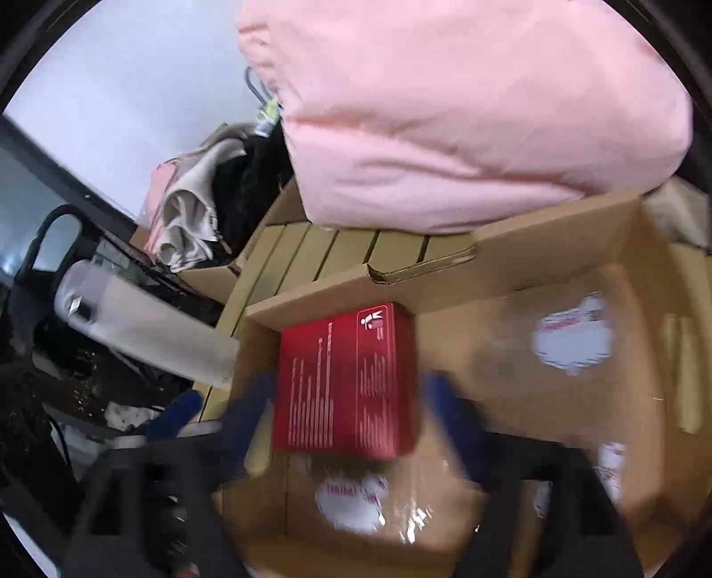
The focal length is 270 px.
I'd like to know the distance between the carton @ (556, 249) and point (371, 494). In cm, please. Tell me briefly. approx 20.1 cm
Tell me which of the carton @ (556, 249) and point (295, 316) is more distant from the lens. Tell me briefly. I'd go with point (295, 316).
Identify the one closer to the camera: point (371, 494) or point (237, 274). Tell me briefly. The nearer one is point (371, 494).
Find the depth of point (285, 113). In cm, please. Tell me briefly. Approximately 18.5 cm.
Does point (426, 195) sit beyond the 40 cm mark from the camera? Nope.
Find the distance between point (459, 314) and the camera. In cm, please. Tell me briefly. Approximately 18.5 cm.
